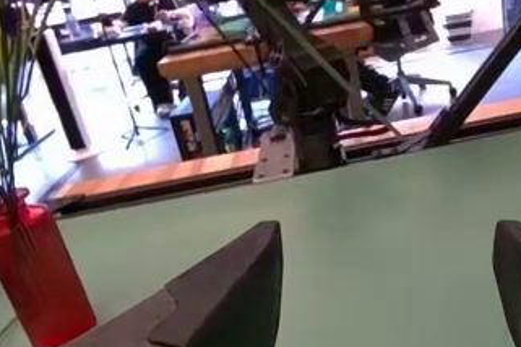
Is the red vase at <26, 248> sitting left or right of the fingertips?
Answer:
Left, I think.
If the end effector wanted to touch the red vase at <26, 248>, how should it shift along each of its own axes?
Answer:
Move the gripper 25.3 cm to the left, 15.0 cm down and 25.7 cm forward.
